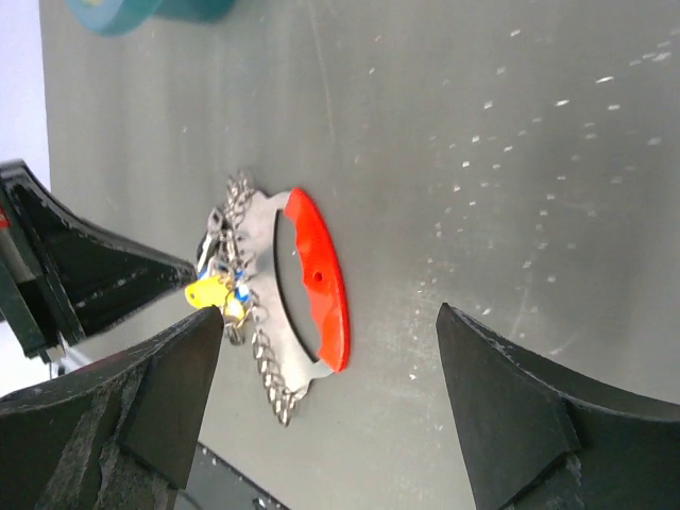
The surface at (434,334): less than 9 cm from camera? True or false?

false

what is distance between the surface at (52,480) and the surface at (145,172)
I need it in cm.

40.4 cm

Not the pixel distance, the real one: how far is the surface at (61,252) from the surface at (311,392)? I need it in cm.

17.0 cm

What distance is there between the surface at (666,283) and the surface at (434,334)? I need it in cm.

10.1 cm

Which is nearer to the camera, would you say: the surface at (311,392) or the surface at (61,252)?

the surface at (61,252)

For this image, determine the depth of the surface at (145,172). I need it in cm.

41.6 cm

